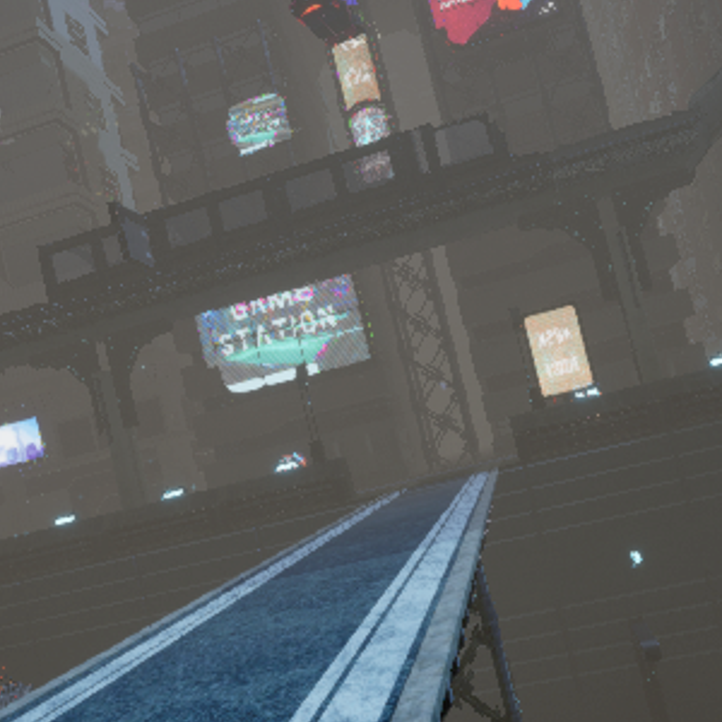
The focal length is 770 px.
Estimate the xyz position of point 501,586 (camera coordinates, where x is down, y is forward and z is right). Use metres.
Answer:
(9.60, 31.81, 5.95)

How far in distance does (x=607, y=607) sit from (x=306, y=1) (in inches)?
1074

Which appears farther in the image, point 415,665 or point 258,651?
point 258,651

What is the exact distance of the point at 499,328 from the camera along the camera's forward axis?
4449 cm

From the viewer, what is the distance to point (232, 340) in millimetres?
45785

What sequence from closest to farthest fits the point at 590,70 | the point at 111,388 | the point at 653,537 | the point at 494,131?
the point at 653,537, the point at 494,131, the point at 111,388, the point at 590,70

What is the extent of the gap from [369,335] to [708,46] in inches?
1093

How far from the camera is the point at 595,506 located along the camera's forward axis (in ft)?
102

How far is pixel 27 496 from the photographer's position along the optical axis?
52.8 m

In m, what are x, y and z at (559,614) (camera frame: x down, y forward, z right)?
(10.62, 31.14, 8.25)

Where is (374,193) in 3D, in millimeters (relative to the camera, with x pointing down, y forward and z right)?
(-7248, 34737, 606)

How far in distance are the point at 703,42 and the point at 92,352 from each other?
4125cm

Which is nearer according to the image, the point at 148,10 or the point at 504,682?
the point at 504,682

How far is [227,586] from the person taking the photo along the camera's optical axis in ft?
45.7

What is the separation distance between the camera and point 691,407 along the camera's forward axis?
1228 inches

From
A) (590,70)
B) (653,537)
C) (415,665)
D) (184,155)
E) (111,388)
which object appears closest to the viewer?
(415,665)

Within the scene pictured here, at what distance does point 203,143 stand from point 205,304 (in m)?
14.6

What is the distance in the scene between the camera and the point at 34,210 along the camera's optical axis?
178 ft

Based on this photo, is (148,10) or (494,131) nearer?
(494,131)

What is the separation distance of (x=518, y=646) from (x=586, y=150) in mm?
20847

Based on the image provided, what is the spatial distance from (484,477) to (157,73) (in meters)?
35.5

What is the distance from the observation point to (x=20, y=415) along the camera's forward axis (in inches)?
2097

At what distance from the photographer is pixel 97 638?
34.8 metres
